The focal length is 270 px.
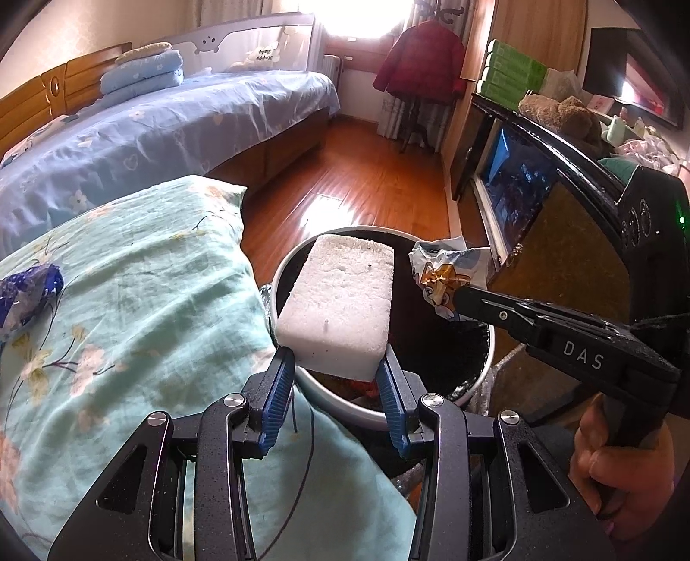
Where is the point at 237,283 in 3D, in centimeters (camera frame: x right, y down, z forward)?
(-7.0, 0.0, 19.0)

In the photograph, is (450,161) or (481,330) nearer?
(481,330)

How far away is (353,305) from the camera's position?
121mm

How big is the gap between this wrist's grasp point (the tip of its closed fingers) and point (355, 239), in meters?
0.069

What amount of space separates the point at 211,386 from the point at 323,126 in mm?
1683

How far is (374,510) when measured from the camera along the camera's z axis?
0.101 meters

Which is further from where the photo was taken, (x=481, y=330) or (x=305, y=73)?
(x=305, y=73)

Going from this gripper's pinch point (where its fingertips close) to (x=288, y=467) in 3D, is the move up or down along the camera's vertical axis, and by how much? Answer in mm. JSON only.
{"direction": "down", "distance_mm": 56}

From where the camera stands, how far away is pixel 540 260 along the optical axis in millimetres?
362

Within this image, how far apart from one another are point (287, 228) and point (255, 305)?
85.6 centimetres

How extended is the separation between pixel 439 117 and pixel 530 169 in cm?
169.1

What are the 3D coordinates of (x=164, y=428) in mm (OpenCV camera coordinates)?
(-51, 44, 60)

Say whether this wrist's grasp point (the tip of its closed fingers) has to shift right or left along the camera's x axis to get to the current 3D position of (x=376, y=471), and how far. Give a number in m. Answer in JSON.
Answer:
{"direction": "right", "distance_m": 0.027}

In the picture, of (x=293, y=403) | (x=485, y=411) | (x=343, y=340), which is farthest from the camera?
(x=485, y=411)

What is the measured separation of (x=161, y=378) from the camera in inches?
5.13

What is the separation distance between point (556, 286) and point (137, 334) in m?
0.507

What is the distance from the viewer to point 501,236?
616 millimetres

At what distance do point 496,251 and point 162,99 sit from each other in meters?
0.994

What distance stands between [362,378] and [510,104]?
1.413 meters

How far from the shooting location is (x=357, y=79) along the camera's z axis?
1.857m

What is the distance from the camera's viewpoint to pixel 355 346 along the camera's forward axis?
0.106 metres

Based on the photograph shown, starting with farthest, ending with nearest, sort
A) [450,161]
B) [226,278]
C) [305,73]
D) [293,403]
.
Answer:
[450,161] > [305,73] > [226,278] > [293,403]

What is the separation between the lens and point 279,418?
3.40 inches

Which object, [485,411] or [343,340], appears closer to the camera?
[343,340]

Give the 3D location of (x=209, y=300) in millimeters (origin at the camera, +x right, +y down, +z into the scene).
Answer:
(-84, 11, 170)

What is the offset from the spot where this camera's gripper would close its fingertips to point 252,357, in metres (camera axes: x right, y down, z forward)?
(-0.047, 0.008, 0.018)

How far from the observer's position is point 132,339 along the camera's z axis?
13.8 centimetres
